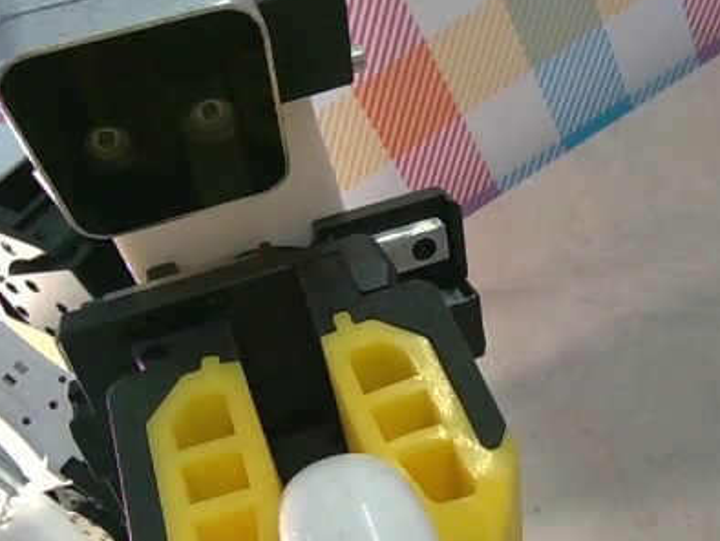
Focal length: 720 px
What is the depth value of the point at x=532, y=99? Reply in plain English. Looking through the camera, the point at x=532, y=99 is about 793 mm away.
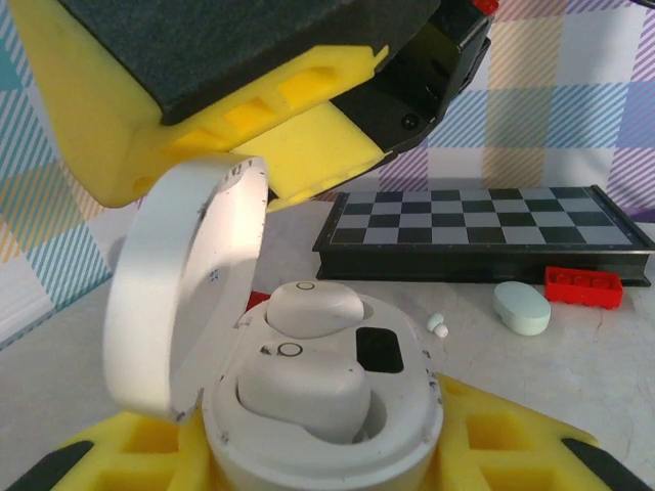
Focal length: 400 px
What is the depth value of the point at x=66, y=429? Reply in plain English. Looking through the camera, the point at x=66, y=429 is about 341 mm away.
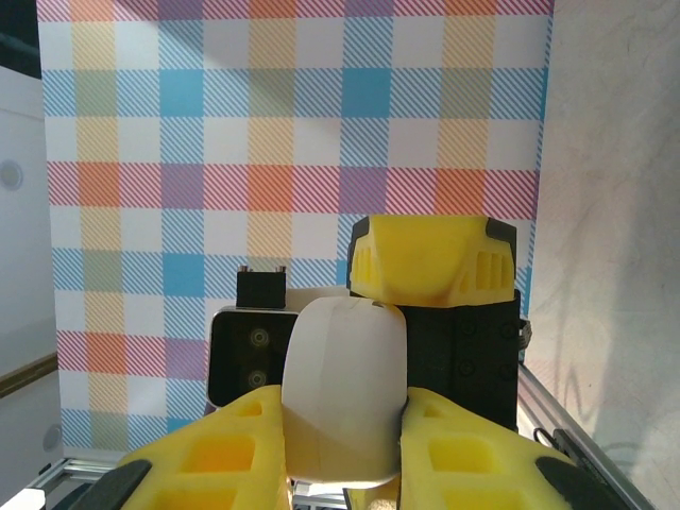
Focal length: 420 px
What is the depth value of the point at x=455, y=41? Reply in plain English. Looking through the camera, the point at x=455, y=41 is about 727 mm away.
